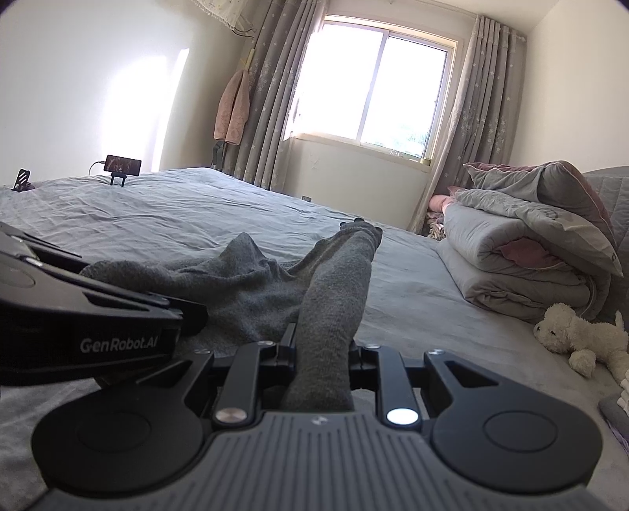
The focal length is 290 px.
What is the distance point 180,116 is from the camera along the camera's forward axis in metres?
2.103

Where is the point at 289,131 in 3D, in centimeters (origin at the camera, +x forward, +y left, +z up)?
(247.9, 24.8, 118.2)

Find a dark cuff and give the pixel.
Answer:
(366, 232)

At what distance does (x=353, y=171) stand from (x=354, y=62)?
1123 mm

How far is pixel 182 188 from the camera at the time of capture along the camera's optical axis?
3.712 feet

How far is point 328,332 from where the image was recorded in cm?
11.0

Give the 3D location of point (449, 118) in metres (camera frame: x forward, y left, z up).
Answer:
(2.136, -1.153, 1.239)

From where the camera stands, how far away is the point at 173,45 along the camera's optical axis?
163.5 centimetres

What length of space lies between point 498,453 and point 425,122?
2880mm

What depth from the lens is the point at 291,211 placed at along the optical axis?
4.154 feet

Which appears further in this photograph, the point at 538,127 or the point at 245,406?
the point at 538,127

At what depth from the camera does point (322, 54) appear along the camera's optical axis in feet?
7.722

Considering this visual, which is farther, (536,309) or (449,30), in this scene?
(449,30)

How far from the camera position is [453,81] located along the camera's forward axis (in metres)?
2.085

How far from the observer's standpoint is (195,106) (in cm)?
220.5

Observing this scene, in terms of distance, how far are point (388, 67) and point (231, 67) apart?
5.047 ft

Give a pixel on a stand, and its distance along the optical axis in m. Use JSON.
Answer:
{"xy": [118, 175], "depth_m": 0.954}

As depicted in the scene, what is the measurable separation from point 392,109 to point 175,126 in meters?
1.962

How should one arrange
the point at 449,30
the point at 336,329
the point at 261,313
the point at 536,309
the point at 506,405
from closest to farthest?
the point at 506,405 → the point at 336,329 → the point at 261,313 → the point at 536,309 → the point at 449,30
